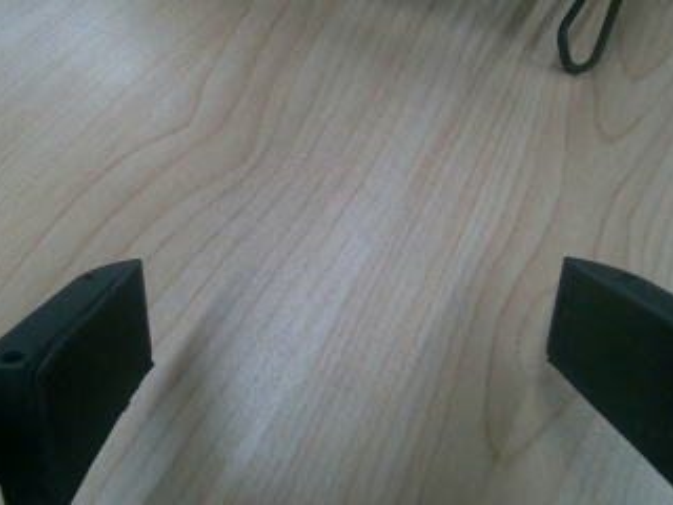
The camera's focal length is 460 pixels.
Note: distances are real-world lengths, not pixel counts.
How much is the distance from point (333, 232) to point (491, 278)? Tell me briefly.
approx 4.3 cm
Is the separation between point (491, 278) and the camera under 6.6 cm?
No.
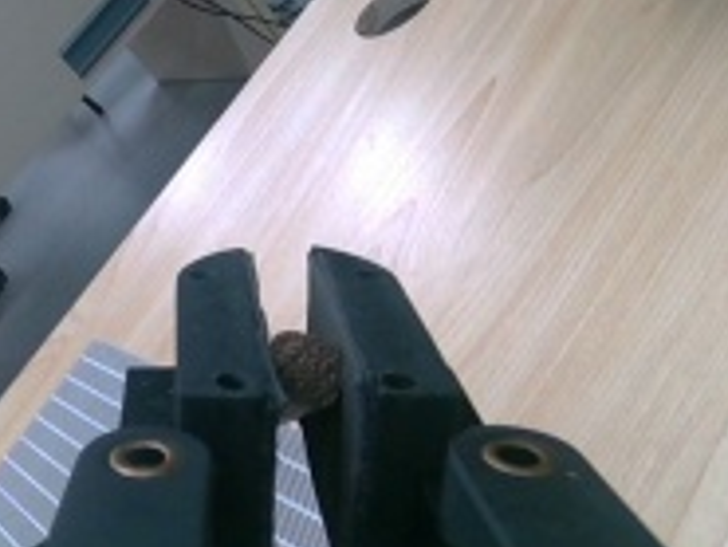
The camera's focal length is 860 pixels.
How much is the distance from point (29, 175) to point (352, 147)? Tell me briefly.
approx 206.7 cm
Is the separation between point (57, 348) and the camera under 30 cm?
No.
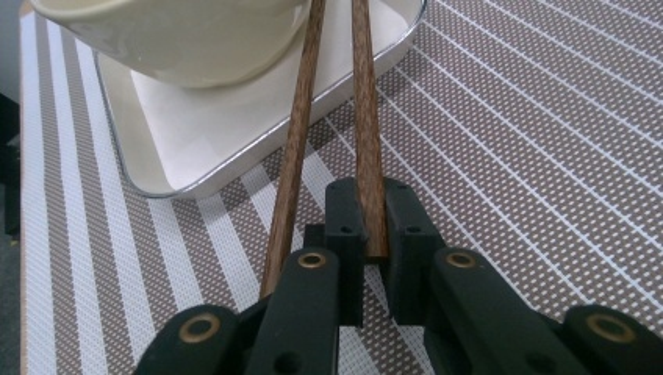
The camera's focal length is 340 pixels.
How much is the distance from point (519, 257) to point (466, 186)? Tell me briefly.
approx 2.8 cm
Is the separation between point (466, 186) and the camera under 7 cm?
No.
